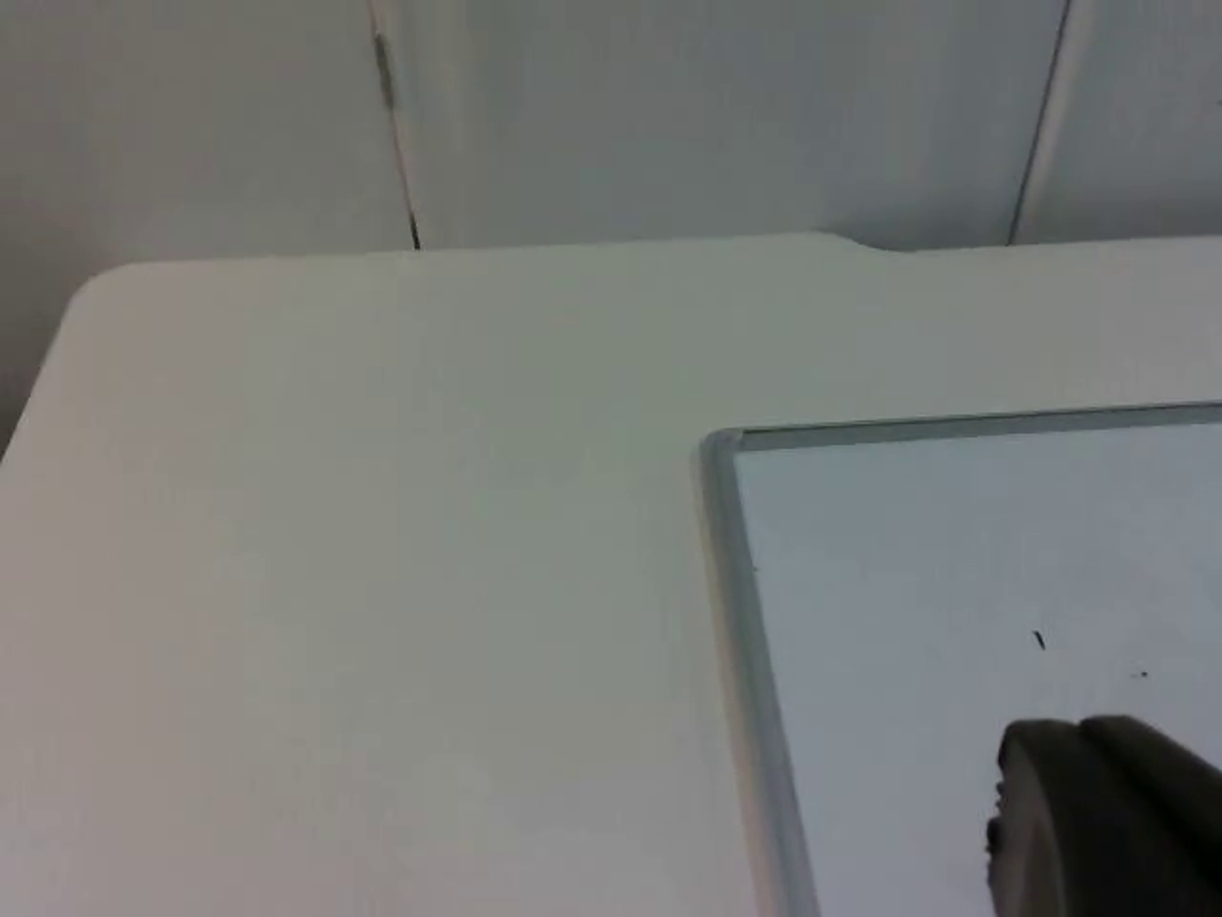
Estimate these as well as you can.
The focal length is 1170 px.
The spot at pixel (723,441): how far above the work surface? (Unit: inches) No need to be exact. 0
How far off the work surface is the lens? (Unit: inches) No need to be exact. 16
